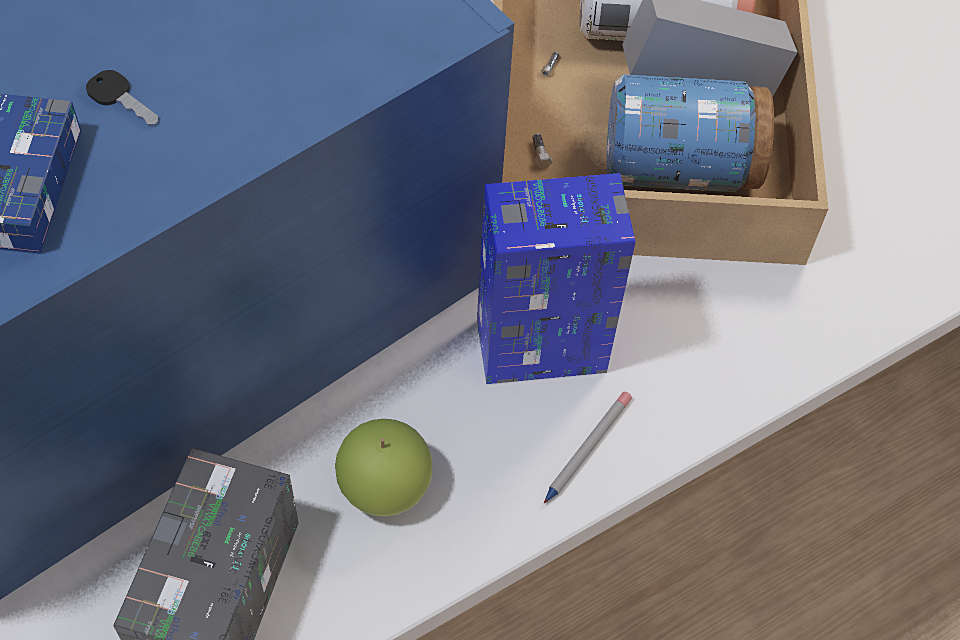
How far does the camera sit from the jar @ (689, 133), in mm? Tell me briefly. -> Close to 1103 mm.
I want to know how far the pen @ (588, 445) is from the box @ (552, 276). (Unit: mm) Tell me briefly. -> My estimate is 148 mm.
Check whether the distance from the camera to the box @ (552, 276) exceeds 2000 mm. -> No.
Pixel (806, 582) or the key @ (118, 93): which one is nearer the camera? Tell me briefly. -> The key @ (118, 93) is nearer the lens.
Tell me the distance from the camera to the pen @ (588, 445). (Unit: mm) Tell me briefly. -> 1039 mm, roughly.
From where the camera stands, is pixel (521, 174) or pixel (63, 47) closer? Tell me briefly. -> I'd say pixel (63, 47).
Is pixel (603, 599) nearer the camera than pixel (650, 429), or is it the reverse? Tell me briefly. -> Pixel (650, 429) is closer to the camera.
